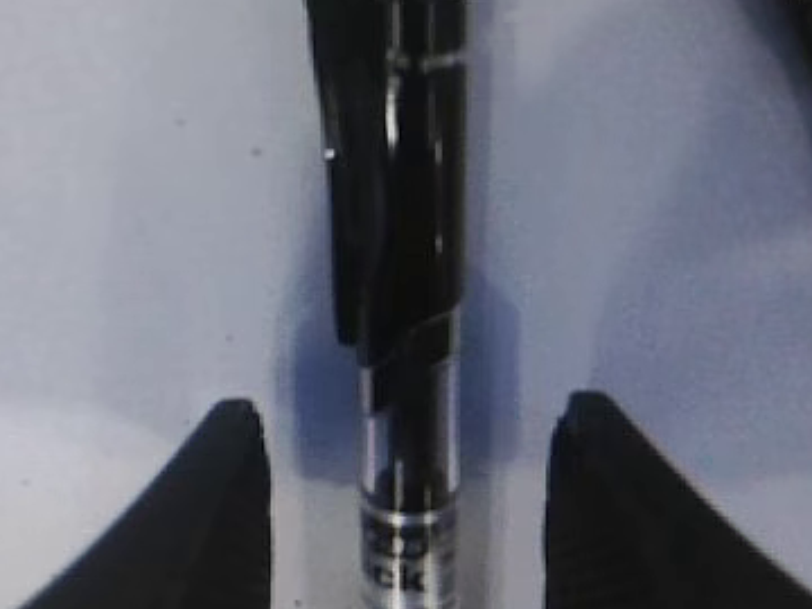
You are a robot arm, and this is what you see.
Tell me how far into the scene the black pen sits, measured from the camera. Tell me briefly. Looks like 11.2 centimetres.
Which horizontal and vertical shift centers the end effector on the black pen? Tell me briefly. I'd say 0.1 centimetres to the right and 2.3 centimetres up.
